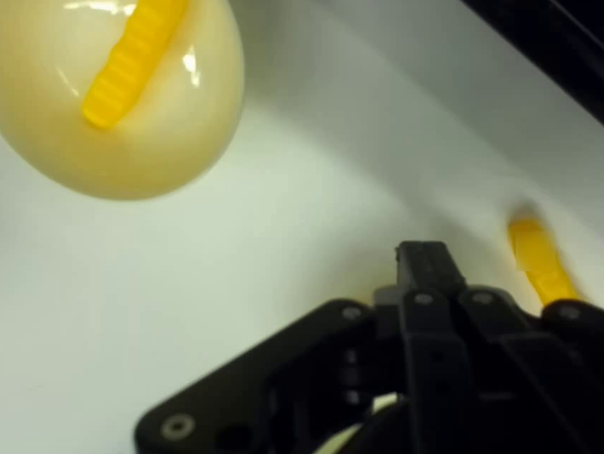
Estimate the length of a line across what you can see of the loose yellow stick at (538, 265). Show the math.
Real span ≈ 1.3 cm
Edges: (525, 272), (557, 256)
Span in pixels = √((557 − 525)² + (272 − 256)²) = 36 px
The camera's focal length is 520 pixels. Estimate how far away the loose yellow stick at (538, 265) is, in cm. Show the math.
Distance from the camera = focal length × real span ÷ span in pixels = 520 × 1.3 ÷ 36 = 18.8 cm
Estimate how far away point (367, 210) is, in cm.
19.0
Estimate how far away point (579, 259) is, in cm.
18.8
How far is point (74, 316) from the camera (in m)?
0.225
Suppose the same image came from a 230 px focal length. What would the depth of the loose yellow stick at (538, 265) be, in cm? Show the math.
Distance from the camera = focal length × real span ÷ span in pixels = 230 × 1.3 ÷ 36 = 8.3 cm
